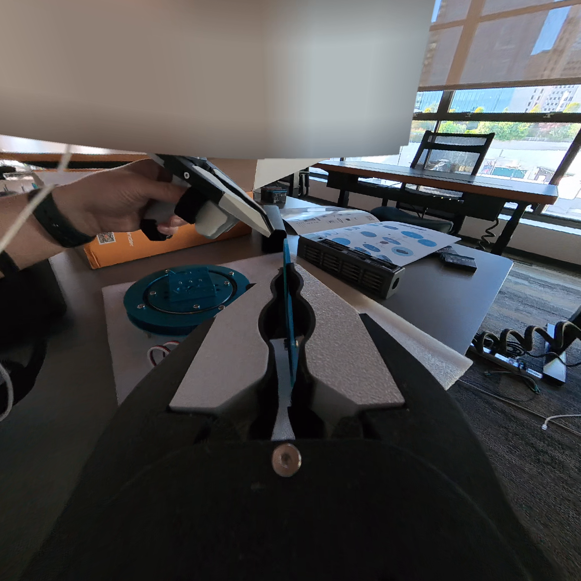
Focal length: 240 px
From the viewpoint of this photo, the point at (86, 392) is eighteen centimetres away.
The point at (134, 271) sits thirty-four centimetres from the camera.
The distance from the camera to the point at (17, 394) is eighteen centimetres.
Of the point at (409, 194) and the point at (47, 250), the more distant from the viewpoint is the point at (409, 194).
The vector from the point at (134, 271) to the point at (545, 64) has a length of three hundred sixty-four centimetres.
The point at (149, 293) and the point at (17, 394) are eleven centimetres apart.
